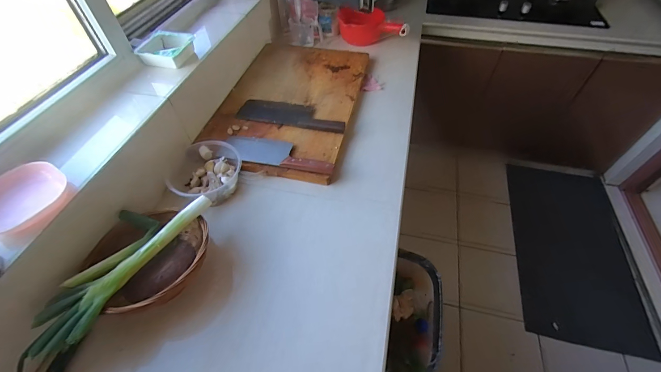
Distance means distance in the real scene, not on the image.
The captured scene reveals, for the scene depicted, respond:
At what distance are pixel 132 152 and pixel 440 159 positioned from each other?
149.6 centimetres

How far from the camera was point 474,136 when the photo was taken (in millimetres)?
1647

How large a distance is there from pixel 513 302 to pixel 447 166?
0.746 meters

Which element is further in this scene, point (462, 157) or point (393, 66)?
point (462, 157)

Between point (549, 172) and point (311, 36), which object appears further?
point (549, 172)

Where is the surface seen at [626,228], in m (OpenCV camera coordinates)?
(1.465, 0.210, 1.502)

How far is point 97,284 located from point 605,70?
74.56 inches

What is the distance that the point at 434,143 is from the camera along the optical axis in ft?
5.562

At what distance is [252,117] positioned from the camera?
858 mm

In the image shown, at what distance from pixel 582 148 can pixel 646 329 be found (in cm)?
86.4

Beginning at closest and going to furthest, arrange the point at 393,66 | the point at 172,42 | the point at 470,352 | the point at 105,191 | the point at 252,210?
the point at 105,191
the point at 252,210
the point at 172,42
the point at 393,66
the point at 470,352

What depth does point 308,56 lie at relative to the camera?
1.055m

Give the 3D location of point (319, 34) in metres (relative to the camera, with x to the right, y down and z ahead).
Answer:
(-0.042, -0.559, 1.130)

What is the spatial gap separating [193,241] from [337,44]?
883 mm

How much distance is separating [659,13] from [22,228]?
2.233 meters

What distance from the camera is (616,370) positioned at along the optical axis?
115.2cm

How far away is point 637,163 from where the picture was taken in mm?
1517

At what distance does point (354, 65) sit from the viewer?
1007 mm

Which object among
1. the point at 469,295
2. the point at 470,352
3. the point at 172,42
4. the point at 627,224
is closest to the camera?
the point at 172,42

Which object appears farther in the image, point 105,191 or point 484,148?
point 484,148

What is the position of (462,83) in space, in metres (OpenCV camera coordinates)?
(0.663, -0.511, 1.528)

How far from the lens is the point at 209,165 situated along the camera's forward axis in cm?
73.8

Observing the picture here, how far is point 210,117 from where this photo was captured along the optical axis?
85.7 cm
